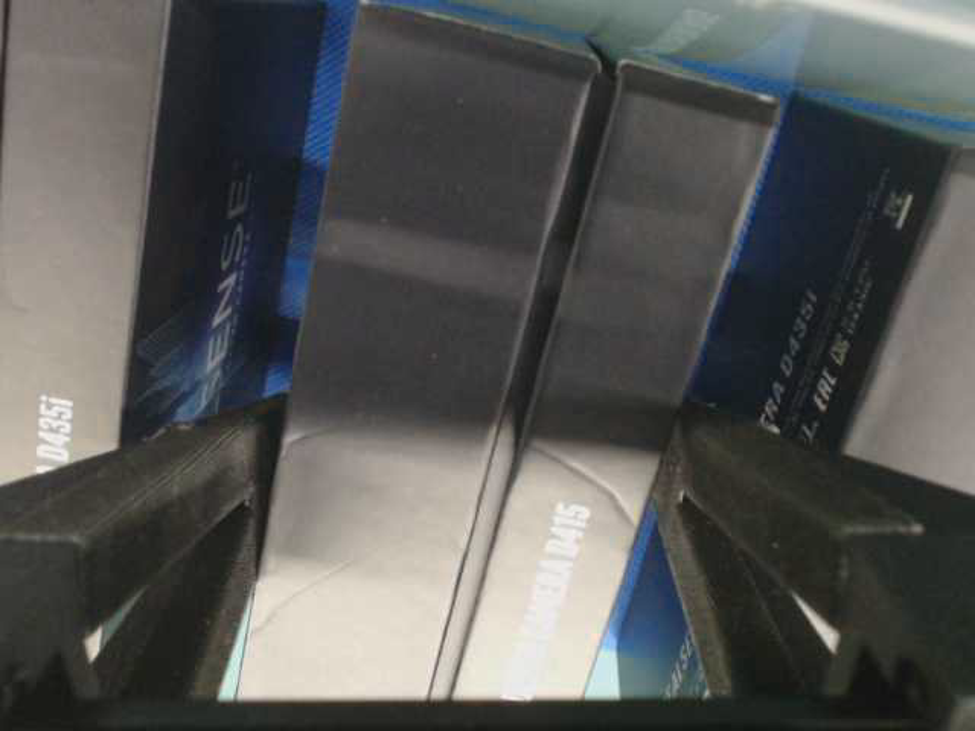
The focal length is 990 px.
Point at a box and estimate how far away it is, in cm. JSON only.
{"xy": [445, 239], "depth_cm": 13.0}
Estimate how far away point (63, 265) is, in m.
0.14
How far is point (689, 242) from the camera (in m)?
0.13
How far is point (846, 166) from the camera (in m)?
0.16
